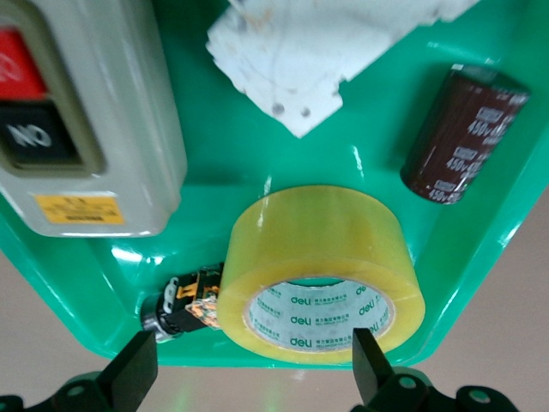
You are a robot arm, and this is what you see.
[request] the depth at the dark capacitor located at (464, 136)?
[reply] I'd say 125 mm.
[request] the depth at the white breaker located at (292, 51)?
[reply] I'd say 97 mm.
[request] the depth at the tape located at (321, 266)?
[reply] I'd say 143 mm.
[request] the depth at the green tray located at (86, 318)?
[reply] I'd say 226 mm.
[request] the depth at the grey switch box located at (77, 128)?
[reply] I'd say 99 mm.
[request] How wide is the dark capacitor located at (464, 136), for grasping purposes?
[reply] I'd put it at 29 mm.
